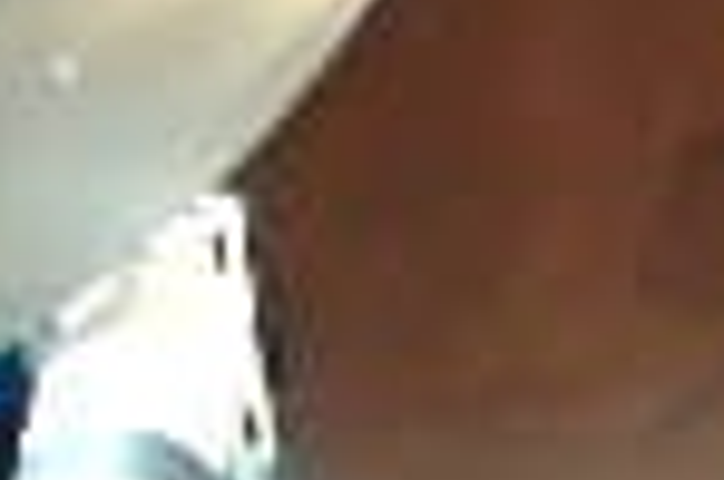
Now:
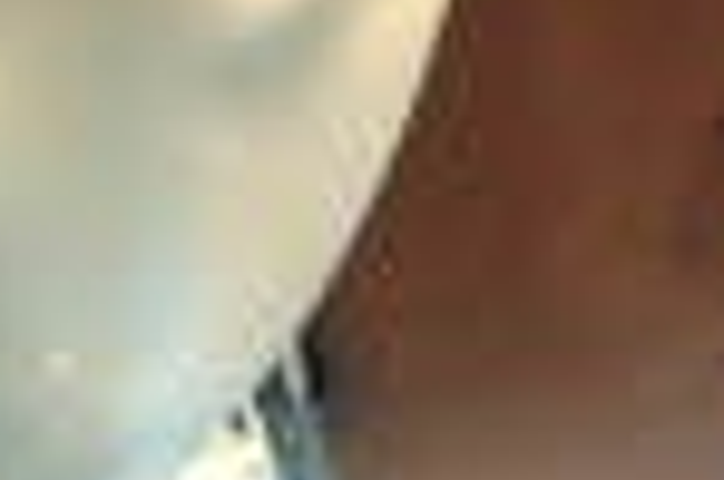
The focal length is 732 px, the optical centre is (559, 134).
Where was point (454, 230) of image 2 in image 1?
[427, 233]
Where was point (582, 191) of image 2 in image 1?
[558, 204]
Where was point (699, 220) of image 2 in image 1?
[673, 247]
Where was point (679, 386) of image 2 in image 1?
[644, 428]
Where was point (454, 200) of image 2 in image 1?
[430, 202]
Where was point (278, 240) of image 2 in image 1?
out of view
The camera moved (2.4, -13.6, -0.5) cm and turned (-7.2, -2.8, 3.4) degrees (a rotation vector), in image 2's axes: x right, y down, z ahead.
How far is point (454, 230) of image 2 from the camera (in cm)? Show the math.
In image 1: (427, 233)
Lens distortion: small
With the camera's turn undone = (427, 233) rotated by (7.2, 2.8, -3.4) degrees = (468, 147)
Shift in y = 147 − 230 = -83 px
Pixels from centre = 147 − 134 = 13 px
Depth = (focal length × move down − pixels from centre × move ahead) / shift = (732 × (-13.6) − 13 × (-0.5)) / (-83) = (-9955.2 − (-6.5)) / (-83) = -9948.7 / (-83) = 119.9 cm
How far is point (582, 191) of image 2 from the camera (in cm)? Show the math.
In image 1: (558, 204)
Lens distortion: small
With the camera's turn undone = (558, 204) rotated by (7.2, 2.8, -3.4) degrees = (595, 111)
Shift in y = 111 − 191 = -80 px
Pixels from centre = 111 − 134 = -23 px
Depth = (focal length × move down − pixels from centre × move ahead) / shift = (732 × (-13.6) − (-23) × (-0.5)) / (-80) = (-9955.2 − 11.5) / (-80) = -9966.7 / (-80) = 124.6 cm
